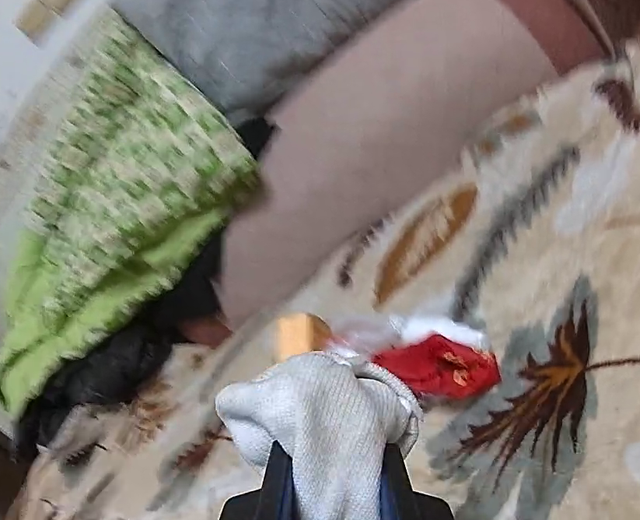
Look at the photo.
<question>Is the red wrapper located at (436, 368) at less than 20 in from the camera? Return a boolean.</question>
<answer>true</answer>
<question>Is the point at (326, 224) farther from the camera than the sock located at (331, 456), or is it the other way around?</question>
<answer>point at (326, 224)</answer>
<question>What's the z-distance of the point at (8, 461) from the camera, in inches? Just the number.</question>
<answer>43.7</answer>
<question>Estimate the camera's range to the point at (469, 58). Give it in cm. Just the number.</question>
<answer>58.6</answer>
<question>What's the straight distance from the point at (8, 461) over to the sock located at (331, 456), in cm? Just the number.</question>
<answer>147.1</answer>
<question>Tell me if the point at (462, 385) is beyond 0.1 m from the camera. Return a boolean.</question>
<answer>true</answer>
